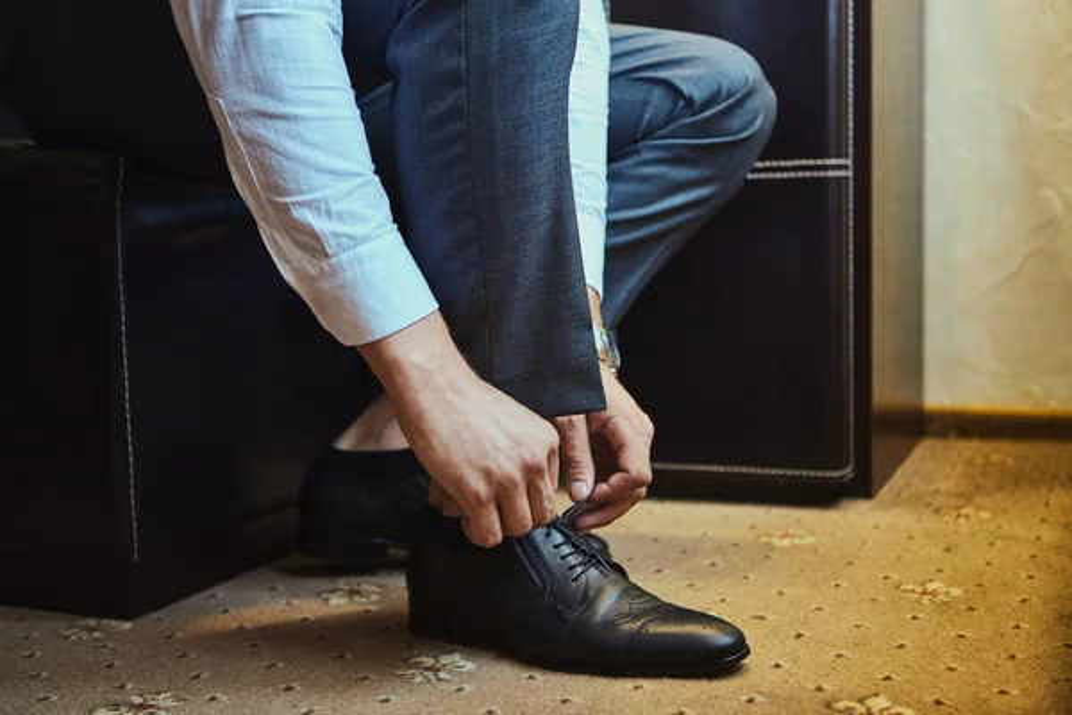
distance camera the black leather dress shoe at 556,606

165.0 centimeters

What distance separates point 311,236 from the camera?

147.8 centimeters

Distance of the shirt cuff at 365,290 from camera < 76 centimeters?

no

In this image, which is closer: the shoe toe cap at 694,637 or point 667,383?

the shoe toe cap at 694,637

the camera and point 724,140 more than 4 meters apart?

no

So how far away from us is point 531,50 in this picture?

154.5 centimeters

